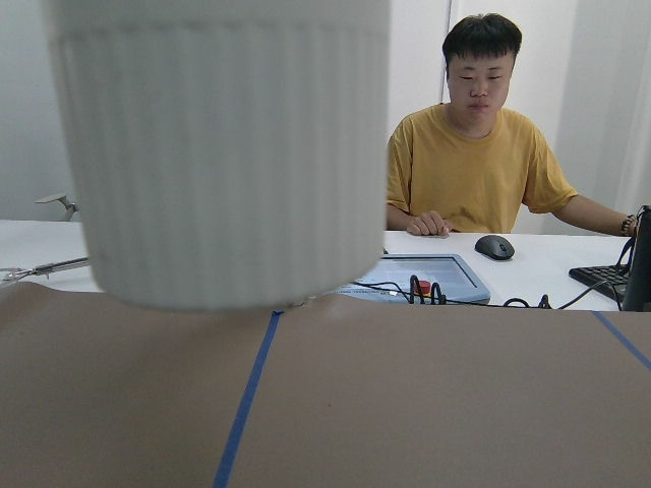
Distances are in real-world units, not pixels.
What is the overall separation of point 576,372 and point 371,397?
215 mm

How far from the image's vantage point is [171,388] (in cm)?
43.5

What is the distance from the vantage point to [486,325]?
56.4 cm

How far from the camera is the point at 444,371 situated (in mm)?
471

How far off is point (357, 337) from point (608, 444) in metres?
0.26

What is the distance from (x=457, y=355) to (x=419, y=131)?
86.2 cm

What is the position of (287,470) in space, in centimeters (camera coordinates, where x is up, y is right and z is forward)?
(-16.7, -2.9, 34.5)

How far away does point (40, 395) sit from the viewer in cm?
42.2

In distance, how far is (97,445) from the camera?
36.4 cm

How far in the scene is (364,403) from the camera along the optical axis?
421 mm

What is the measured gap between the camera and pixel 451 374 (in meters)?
0.47

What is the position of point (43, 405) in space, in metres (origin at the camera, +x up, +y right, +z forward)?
(-0.142, -0.248, 0.410)

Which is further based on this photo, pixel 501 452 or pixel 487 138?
pixel 487 138

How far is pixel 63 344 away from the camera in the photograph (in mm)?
505

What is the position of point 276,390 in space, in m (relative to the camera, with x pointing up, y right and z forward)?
(-0.137, -0.047, 0.435)

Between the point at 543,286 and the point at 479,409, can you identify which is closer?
the point at 479,409

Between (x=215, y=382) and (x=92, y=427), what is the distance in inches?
4.23

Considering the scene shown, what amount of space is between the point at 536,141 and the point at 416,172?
330mm

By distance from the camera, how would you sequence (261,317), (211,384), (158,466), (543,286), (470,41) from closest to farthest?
(158,466)
(211,384)
(261,317)
(543,286)
(470,41)

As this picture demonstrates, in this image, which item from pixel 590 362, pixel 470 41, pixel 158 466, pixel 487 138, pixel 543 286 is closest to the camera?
pixel 158 466

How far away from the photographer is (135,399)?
16.52 inches

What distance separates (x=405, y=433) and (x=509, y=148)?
3.385ft

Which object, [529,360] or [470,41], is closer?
[529,360]
